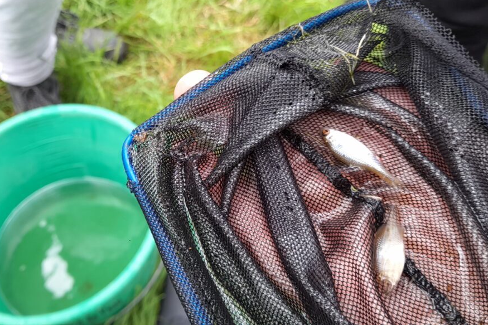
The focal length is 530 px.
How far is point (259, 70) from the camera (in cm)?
38.8
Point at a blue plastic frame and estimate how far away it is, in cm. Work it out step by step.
Position in the image: (165, 114)
Edges: (155, 241), (358, 0)
Size in the image = sqrt((358 - 155)**2 + (241 - 0)**2) = 315 px
True size ~ 21.2 cm
Distance = focal length * true size / size in the image = 530 * 21.2 / 315 = 35.7 cm
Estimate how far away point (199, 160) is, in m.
0.379
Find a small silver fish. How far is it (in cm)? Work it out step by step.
Position in the image: (389, 251)
Edges: (387, 293), (391, 205)
Size in the image = sqrt((391 - 387)**2 + (293 - 205)**2) = 88 px
True size ~ 5.9 cm
Distance = focal length * true size / size in the image = 530 * 5.9 / 88 = 35.5 cm
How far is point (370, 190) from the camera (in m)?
0.390
